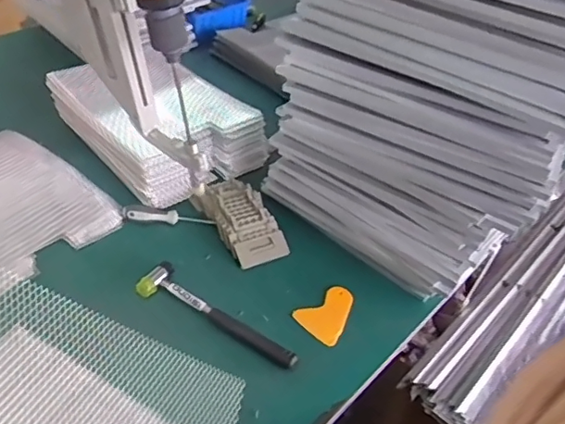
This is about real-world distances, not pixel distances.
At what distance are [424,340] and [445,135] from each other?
2.634ft

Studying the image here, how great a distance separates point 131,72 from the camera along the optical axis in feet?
1.39

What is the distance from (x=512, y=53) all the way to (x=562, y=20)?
0.05 meters

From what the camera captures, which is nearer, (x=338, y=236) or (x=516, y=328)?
(x=338, y=236)

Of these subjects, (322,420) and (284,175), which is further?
(284,175)

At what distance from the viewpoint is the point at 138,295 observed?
2.449 feet

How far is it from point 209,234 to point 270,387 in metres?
0.27

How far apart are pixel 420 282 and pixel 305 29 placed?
38.3 centimetres

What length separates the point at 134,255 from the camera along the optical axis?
791 millimetres

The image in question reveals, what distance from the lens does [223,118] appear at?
1.01 metres

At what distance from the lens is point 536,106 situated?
56.6 cm

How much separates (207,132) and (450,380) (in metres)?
0.62

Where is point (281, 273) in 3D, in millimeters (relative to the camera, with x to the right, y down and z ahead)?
(-3, 94, 820)

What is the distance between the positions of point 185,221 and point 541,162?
0.51 m

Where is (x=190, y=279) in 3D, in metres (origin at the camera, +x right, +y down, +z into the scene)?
(-0.134, 0.098, 0.775)

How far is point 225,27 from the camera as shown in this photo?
1.38m

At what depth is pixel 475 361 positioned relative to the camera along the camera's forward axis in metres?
1.01

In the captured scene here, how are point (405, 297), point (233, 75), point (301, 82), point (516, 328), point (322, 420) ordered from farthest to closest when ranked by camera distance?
1. point (233, 75)
2. point (516, 328)
3. point (405, 297)
4. point (301, 82)
5. point (322, 420)

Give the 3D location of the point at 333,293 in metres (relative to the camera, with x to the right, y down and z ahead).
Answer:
(0.074, 0.119, 0.798)

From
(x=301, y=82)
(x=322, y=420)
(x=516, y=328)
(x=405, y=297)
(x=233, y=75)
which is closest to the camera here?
(x=322, y=420)

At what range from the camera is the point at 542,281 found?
105.7cm

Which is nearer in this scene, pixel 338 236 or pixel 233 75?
pixel 338 236

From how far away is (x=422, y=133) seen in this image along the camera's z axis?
0.66 meters
